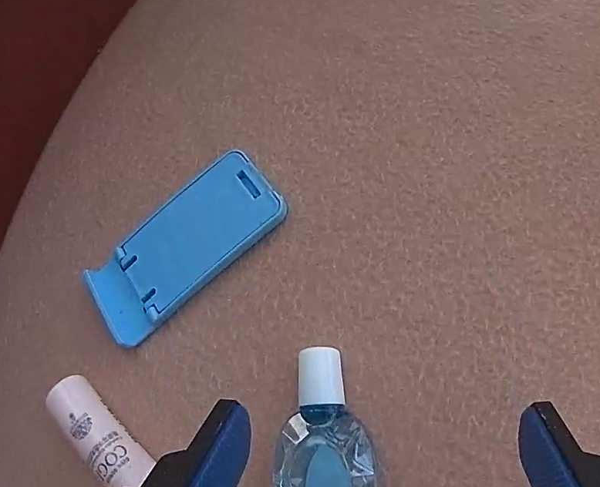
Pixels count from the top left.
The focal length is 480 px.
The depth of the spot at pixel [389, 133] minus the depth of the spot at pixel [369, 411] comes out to 0.03 m.
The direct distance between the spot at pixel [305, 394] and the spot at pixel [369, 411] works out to 0.02 m.
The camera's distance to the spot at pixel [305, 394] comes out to 0.13 m.
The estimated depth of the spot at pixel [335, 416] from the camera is 0.13 m.
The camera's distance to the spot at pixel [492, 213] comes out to 0.15 m.
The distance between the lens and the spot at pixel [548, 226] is 0.14 m.
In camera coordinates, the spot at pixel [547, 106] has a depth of 0.16 m.
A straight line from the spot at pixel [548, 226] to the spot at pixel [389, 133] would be 0.07 m long.
